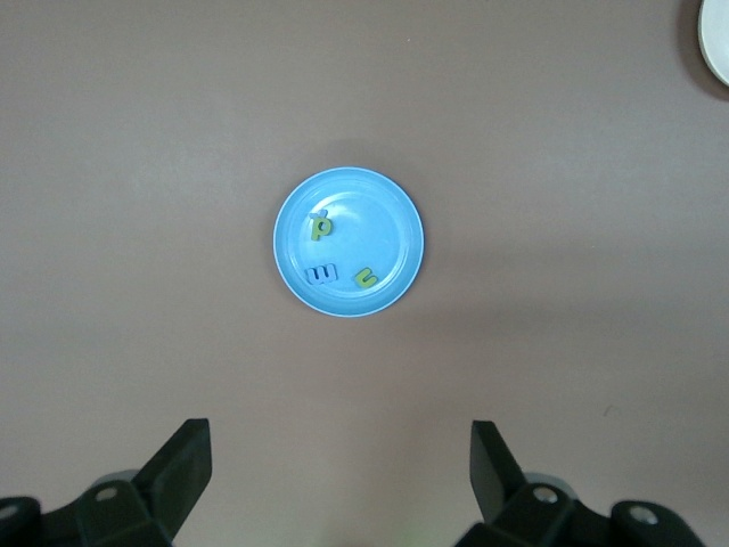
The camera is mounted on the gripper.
Question: Find the real distance, not the image one, between the spot at pixel (207, 452) and the blue plate at (393, 218). Use inches. Just the number.
Answer: 19.0

Question: i need the depth for the blue plate at (393, 218)
Use inches. Just the number.
Answer: 23.7

Question: Give the depth of the spot at pixel (691, 141) relative to the camera. Use inches. Just the number.
Answer: 23.5

Question: Tell me how far into the scene the spot at pixel (207, 452) sits, measured from the camera. Use inches. Just the number.
Answer: 6.0

Question: Checking: how far is the spot at pixel (588, 133) from my camera right now? Use inches. Just the number.
Answer: 23.4

